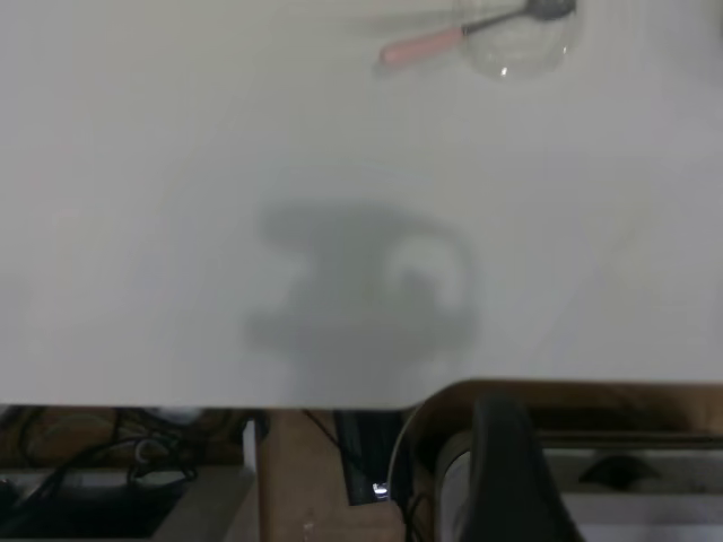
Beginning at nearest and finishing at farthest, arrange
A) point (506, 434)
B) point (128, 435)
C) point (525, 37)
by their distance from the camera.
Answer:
point (506, 434) → point (525, 37) → point (128, 435)

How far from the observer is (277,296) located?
509 millimetres

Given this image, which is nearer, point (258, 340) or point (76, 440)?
point (258, 340)

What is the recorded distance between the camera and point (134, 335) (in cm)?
51.5

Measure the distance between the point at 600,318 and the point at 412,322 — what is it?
13.5 cm

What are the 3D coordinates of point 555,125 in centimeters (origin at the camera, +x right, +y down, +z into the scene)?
(13.2, -10.9, 49.4)

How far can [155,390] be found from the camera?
0.517m

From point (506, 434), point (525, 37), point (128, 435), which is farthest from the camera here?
point (128, 435)

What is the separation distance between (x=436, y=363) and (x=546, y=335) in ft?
0.269

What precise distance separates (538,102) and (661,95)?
3.35 inches

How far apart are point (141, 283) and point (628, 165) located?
1.186 feet

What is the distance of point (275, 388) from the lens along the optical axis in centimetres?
51.5

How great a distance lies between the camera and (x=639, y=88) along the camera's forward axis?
49.0cm

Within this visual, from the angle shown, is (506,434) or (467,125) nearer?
(506,434)

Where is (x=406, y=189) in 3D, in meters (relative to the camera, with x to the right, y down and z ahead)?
(0.027, -0.065, 0.501)

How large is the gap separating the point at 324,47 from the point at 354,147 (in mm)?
73

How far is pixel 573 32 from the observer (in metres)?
0.488

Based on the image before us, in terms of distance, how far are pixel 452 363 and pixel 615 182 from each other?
0.174 meters

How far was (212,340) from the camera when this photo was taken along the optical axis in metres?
0.513

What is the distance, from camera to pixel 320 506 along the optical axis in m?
1.347

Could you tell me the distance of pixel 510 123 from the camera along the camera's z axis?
1.624 ft

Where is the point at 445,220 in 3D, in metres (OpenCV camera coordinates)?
(0.055, -0.042, 0.502)

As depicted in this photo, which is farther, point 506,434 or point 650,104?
point 650,104
